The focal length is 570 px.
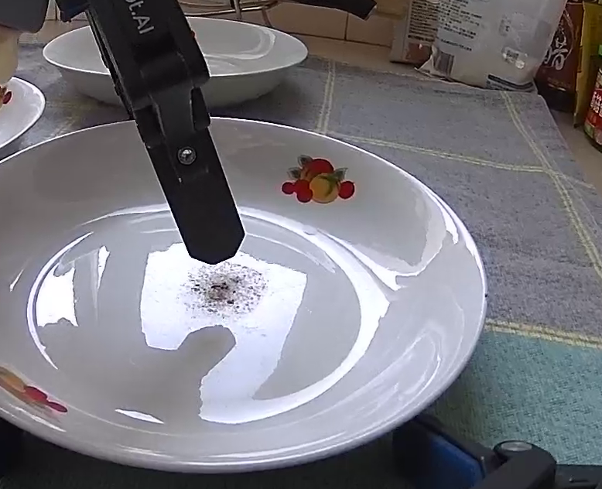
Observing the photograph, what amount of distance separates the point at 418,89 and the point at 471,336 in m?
0.341

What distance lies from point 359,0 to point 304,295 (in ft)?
1.104

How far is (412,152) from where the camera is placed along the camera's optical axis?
1.085ft

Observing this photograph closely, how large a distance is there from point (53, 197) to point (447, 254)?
0.487 ft

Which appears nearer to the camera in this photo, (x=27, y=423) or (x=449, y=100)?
(x=27, y=423)

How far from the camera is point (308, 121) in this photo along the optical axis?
354 mm

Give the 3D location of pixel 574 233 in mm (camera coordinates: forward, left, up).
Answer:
(274, -142, 7)

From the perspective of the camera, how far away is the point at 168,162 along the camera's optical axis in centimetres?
14.9

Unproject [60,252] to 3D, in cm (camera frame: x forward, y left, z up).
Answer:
(19.8, 8.7, -0.2)

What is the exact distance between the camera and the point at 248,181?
24.5 centimetres

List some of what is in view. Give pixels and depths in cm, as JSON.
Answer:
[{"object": "deeper white dish", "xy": [241, 53], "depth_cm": 42.4}]

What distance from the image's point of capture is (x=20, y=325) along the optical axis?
164 mm

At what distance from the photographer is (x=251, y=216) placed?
234 mm

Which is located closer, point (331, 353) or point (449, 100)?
point (331, 353)

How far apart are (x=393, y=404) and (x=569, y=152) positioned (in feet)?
1.028

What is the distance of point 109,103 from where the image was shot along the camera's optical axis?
1.110 ft

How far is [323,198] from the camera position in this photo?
0.237 meters

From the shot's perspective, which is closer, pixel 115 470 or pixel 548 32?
pixel 115 470
